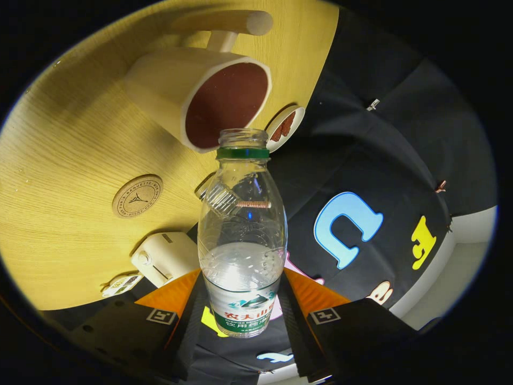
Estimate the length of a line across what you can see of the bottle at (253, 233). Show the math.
Physical size ≈ 5.4 cm
Opposite edges: (197, 233), (286, 233)
Apparent size = 286 - 197 = 89 px
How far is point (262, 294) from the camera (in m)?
0.10
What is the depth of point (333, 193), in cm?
68.4
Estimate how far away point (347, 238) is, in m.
0.65
